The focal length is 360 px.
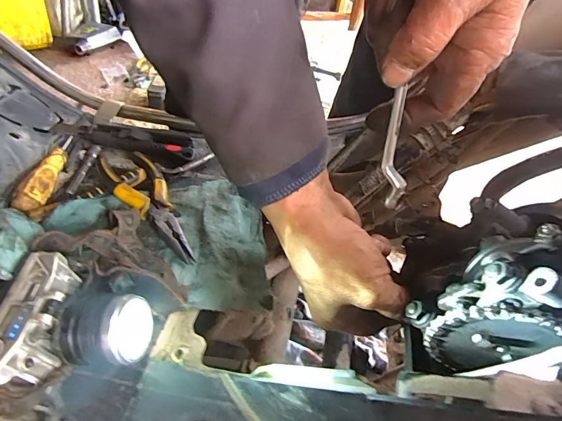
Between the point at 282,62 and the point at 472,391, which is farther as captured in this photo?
the point at 282,62

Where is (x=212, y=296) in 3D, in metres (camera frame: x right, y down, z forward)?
(-0.056, 0.070, 0.284)

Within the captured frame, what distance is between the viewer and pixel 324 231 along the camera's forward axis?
236 mm

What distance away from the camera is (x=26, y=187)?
0.32 metres

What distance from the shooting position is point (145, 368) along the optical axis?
230 millimetres

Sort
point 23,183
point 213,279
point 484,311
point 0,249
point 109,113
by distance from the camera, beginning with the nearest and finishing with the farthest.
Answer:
point 484,311 → point 0,249 → point 213,279 → point 23,183 → point 109,113

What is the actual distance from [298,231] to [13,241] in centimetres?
19.5

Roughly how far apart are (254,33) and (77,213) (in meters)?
0.23

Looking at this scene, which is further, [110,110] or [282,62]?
[110,110]

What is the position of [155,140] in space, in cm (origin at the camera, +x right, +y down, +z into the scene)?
(-14.9, -8.3, 41.5)

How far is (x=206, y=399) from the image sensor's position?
21.2 cm

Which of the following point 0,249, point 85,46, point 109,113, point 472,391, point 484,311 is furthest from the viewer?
point 85,46

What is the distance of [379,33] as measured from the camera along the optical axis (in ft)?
0.70

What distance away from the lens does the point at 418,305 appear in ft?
0.75

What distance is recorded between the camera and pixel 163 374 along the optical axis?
0.23 metres

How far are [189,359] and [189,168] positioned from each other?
0.22m

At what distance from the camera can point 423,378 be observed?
139 mm

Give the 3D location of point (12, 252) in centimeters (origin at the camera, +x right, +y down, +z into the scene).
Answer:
(-18.3, 2.8, 23.0)

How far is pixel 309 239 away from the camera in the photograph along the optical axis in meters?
0.23

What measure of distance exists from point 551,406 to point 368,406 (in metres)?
0.06

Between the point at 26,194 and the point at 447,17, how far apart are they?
0.35m

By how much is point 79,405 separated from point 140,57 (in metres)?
1.39
